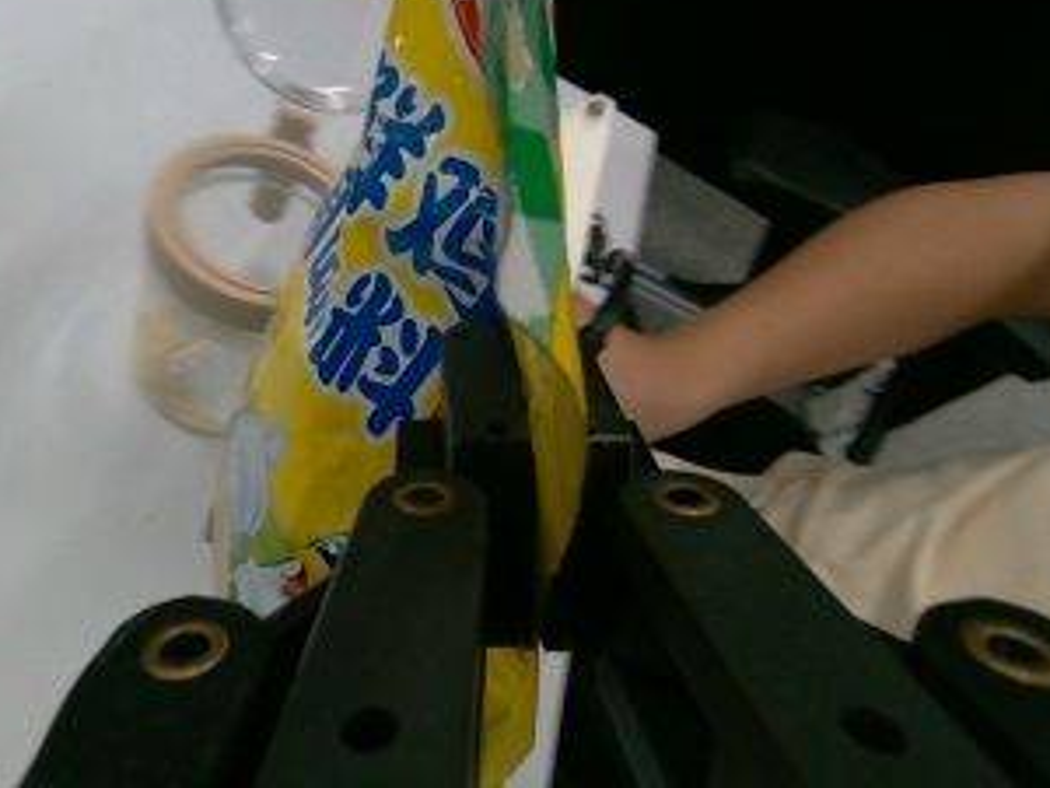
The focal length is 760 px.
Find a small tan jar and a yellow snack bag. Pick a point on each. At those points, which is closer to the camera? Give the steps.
Small tan jar: pixel (211, 271), depth ≈ 24.5 cm
Yellow snack bag: pixel (411, 274), depth ≈ 11.9 cm
Compare the depths: 11.9 < 24.5
Closer to the camera: yellow snack bag
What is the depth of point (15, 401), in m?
0.30
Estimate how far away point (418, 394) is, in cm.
12.1
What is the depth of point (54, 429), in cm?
29.8
